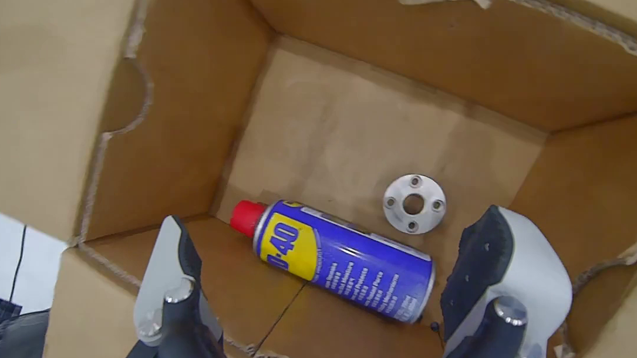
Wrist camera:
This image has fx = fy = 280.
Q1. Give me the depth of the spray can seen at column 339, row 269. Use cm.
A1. 24.2 cm

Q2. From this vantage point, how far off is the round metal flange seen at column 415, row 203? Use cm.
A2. 27.4 cm

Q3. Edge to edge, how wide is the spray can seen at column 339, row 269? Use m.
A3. 0.061 m

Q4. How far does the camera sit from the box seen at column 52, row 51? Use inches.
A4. 6.6 in

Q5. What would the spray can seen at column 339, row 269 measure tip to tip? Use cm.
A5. 16.3 cm

